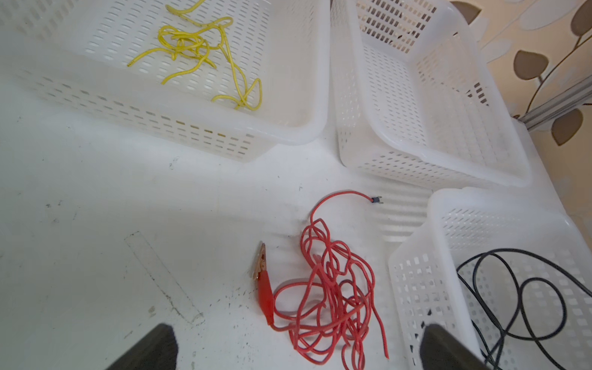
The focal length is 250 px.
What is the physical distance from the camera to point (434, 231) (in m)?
0.20

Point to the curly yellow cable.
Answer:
(190,45)

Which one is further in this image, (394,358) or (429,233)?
(394,358)

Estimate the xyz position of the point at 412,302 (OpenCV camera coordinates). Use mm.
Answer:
(115, 109, 241)

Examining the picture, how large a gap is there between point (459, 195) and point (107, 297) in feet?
1.00

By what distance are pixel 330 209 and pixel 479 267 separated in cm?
24.5

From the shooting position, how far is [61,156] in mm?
212

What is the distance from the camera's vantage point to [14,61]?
0.14m

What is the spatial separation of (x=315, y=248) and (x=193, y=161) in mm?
152

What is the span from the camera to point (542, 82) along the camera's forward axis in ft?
1.98

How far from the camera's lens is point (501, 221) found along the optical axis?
29.0 cm

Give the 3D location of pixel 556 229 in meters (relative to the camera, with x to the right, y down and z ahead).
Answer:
(0.328, 0.052, 0.308)

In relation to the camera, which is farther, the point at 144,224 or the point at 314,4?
the point at 314,4

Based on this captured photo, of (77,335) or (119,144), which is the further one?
(119,144)

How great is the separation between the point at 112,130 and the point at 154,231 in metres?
0.10

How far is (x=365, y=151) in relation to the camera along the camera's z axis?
0.906ft

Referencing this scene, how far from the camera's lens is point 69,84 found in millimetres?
174

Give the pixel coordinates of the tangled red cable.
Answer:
[326,298]

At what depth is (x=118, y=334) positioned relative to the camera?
0.18 metres
